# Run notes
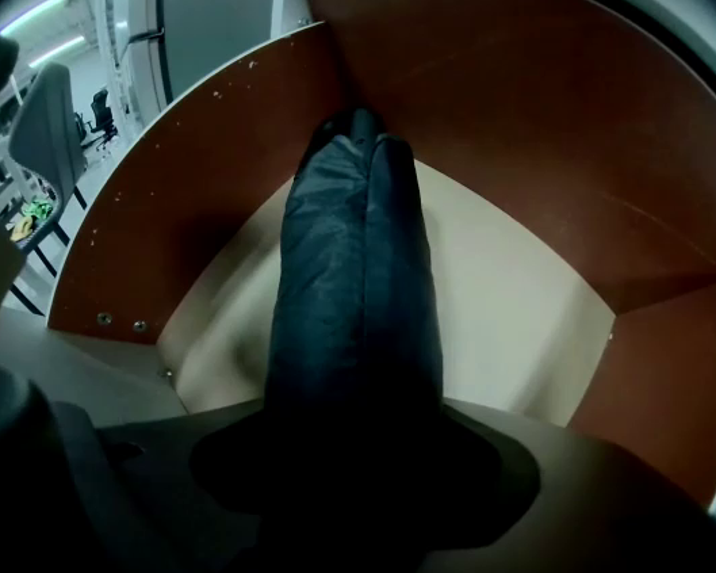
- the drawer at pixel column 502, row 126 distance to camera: 3.2 inches
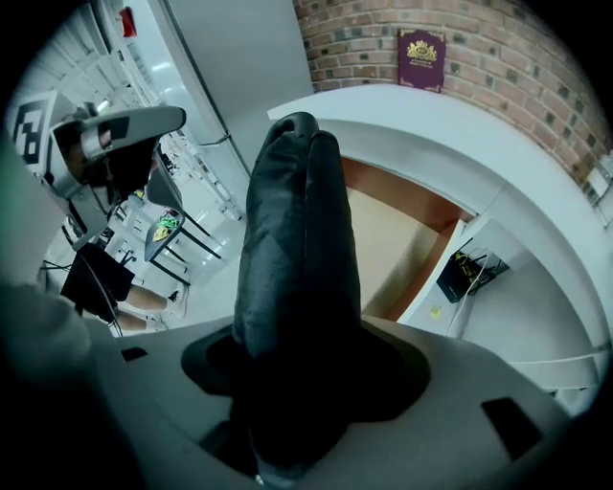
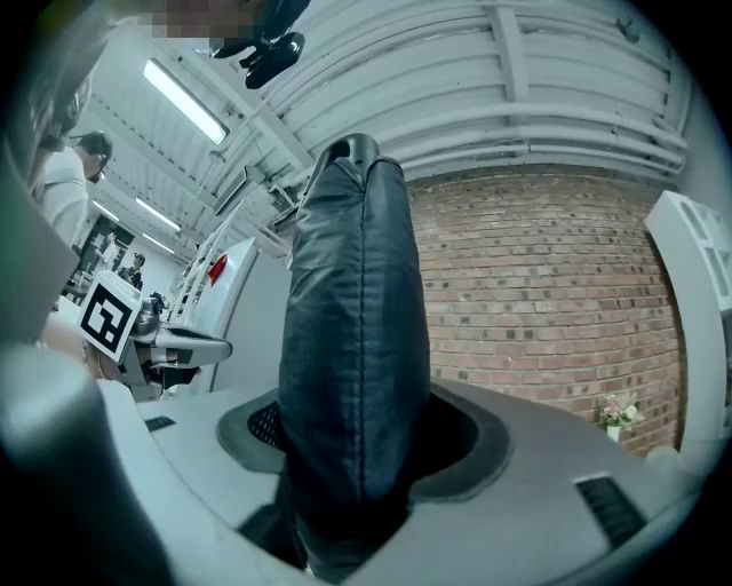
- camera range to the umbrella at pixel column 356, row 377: 2.4 inches
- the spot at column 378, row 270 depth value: 2.7 inches
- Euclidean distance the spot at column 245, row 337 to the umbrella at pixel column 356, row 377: 30.5 inches
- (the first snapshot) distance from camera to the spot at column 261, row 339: 5.0 inches
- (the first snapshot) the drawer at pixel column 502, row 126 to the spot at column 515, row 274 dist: 3.5 inches
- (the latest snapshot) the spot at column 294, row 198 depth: 68.1 inches
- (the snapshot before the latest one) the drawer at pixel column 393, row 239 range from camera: 12.0 inches
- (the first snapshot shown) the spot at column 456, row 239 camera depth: 5.0 inches
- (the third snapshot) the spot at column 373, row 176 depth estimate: 3.2 inches
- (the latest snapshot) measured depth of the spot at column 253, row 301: 26.4 inches
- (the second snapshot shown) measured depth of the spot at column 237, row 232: 45.8 inches
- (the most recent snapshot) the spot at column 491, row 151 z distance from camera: 33.7 inches
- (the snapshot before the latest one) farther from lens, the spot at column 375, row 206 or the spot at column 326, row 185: the spot at column 375, row 206
